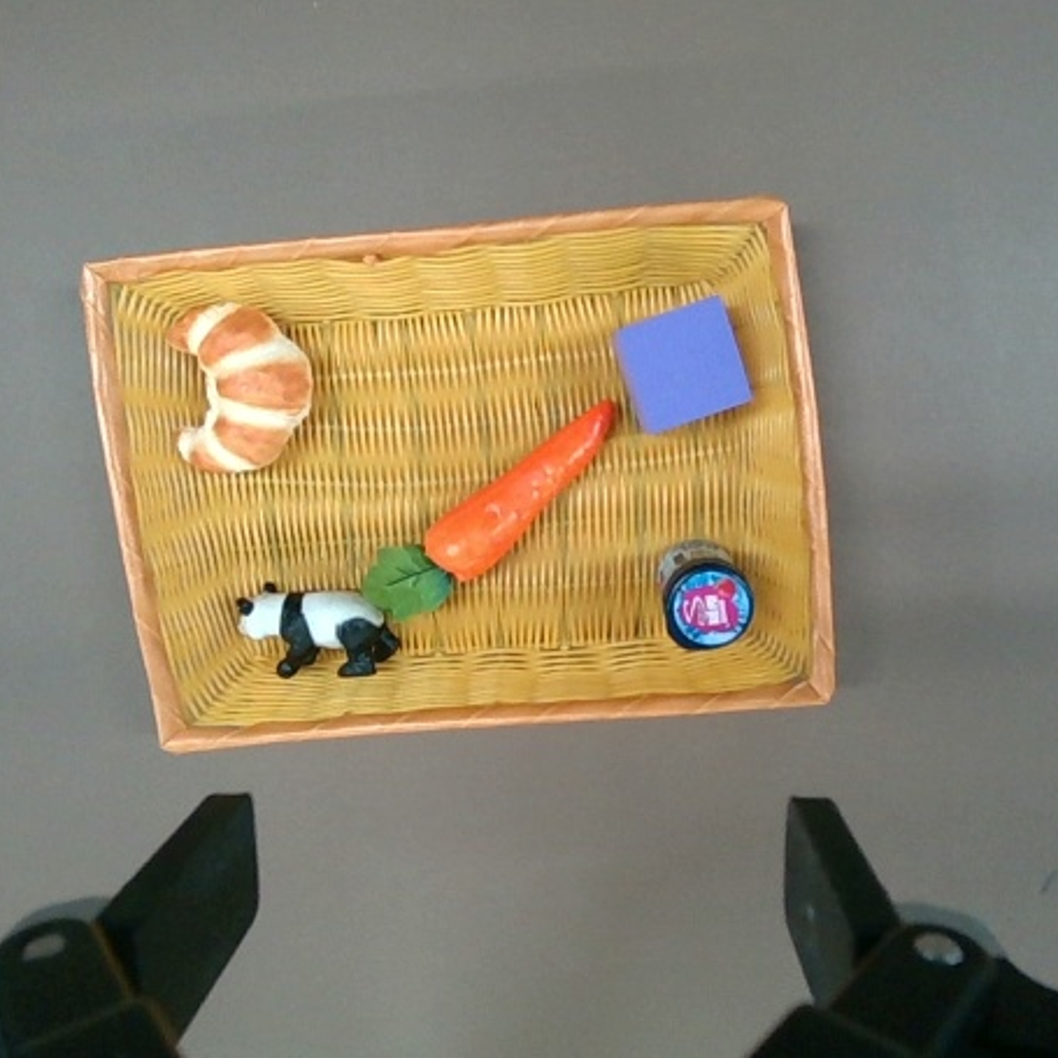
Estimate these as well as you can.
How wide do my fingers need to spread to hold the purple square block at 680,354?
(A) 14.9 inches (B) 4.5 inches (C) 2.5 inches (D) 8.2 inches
C
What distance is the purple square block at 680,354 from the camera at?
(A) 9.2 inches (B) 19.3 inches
B
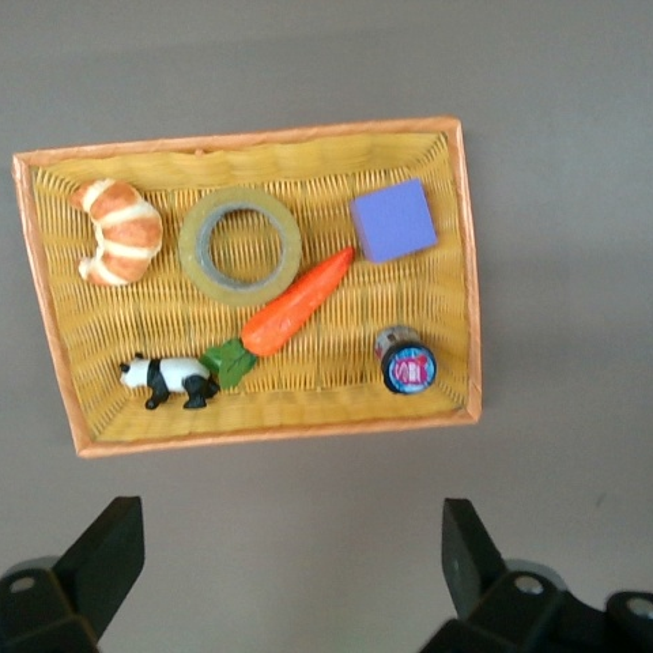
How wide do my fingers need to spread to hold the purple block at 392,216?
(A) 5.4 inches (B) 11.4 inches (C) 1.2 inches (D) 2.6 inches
D
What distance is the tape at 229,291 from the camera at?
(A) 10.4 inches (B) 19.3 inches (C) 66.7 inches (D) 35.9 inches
B
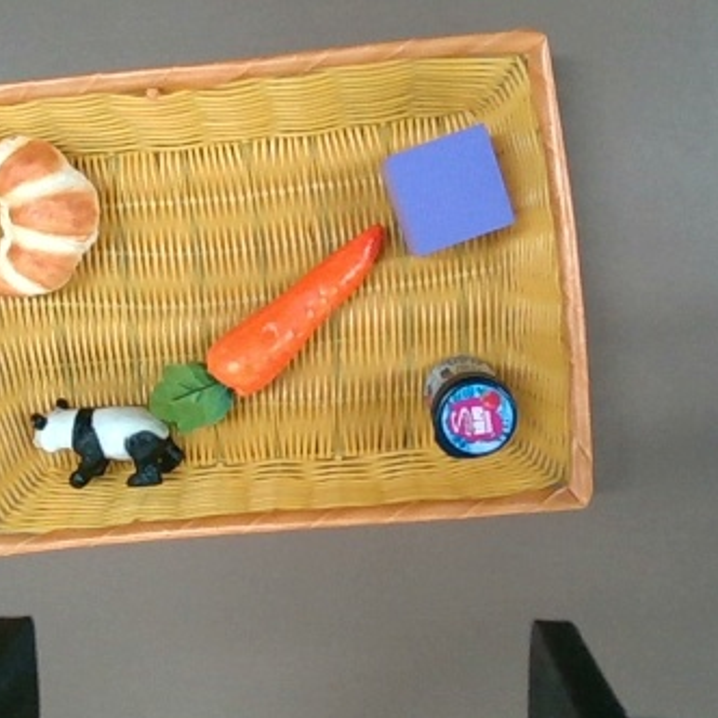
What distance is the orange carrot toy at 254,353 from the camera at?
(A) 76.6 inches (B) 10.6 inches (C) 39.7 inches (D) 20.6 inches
D
